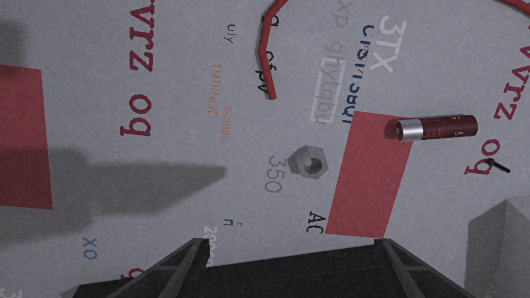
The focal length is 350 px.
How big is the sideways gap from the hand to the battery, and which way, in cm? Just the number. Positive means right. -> 9.3
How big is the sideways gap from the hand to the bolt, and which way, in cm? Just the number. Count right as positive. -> 14.7
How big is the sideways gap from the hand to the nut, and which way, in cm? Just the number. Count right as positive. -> 1.4
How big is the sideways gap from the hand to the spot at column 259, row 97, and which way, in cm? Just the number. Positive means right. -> -2.1
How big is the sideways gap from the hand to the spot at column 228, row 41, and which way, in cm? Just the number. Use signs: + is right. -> -3.8
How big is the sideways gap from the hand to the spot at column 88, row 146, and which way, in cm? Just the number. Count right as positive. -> -13.3
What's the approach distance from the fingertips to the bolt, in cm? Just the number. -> 12.2
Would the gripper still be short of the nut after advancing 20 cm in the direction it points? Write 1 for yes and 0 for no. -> 0
